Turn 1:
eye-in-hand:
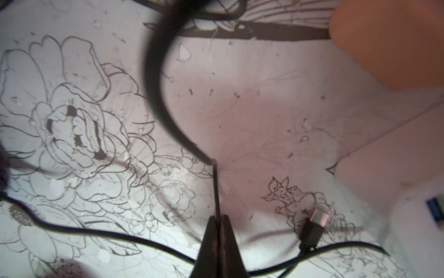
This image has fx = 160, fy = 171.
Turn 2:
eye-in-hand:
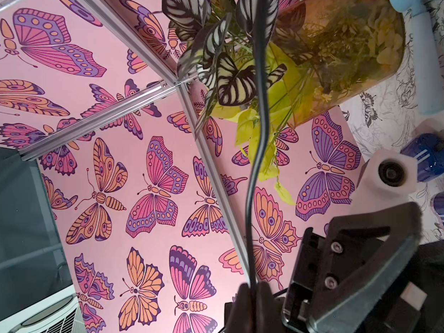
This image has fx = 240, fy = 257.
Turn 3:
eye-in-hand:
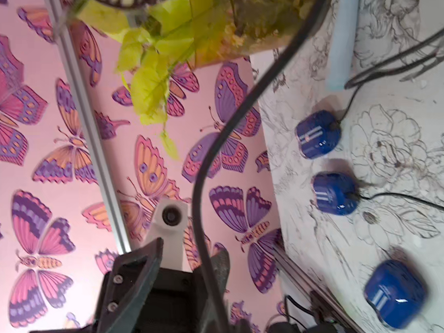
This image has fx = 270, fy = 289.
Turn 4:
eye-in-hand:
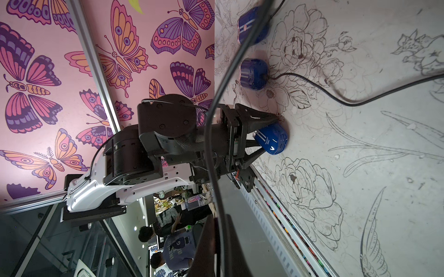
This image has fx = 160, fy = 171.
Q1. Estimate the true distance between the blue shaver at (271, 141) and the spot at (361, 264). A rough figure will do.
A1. 184 mm.

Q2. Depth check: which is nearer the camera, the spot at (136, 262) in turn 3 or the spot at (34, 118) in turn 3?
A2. The spot at (136, 262) in turn 3.

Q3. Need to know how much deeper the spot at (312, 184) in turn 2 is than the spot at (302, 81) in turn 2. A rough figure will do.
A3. 374 mm.

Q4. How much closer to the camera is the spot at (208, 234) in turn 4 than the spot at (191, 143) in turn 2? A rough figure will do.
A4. 696 mm.

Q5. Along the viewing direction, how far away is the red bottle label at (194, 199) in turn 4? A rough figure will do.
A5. 820 mm.

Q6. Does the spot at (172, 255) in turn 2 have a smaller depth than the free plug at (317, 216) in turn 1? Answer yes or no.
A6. No.

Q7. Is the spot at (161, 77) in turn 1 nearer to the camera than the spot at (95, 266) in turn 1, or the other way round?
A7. The spot at (161, 77) in turn 1.

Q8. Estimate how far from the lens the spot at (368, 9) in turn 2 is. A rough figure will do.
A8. 280 mm.

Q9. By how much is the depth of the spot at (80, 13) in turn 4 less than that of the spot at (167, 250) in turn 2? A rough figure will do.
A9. 340 mm.

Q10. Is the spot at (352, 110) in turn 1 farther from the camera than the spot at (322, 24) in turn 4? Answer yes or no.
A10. No.

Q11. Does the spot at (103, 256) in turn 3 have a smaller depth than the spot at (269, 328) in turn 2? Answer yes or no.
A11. No.

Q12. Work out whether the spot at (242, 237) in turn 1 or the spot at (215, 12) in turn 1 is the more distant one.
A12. The spot at (242, 237) in turn 1.

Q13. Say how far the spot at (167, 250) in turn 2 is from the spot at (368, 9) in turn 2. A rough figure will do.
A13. 742 mm.

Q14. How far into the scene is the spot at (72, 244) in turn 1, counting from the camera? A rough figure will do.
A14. 116 mm.

